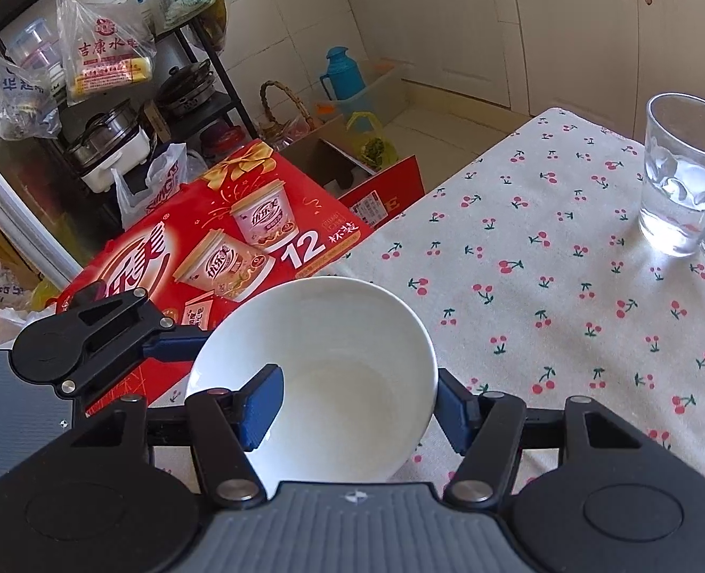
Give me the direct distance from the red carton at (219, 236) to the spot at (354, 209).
roughly 348mm
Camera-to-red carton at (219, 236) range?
roughly 445mm
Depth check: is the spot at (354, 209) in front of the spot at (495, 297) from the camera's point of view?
no
